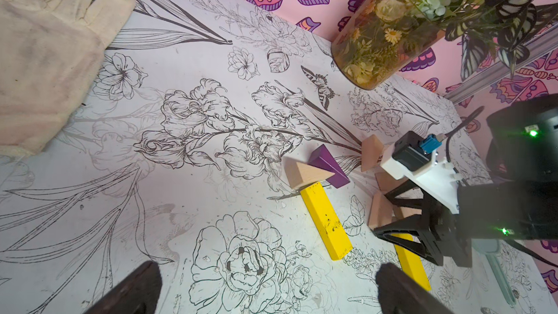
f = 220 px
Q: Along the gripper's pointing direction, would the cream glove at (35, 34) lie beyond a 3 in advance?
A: Yes.
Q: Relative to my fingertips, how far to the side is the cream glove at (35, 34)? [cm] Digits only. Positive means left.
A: +24
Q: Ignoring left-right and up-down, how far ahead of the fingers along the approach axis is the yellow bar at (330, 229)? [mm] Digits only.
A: 150
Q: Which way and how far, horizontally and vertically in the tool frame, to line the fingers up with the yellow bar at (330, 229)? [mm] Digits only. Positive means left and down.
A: [-77, +128]
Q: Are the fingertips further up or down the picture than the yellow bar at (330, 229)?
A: Down.
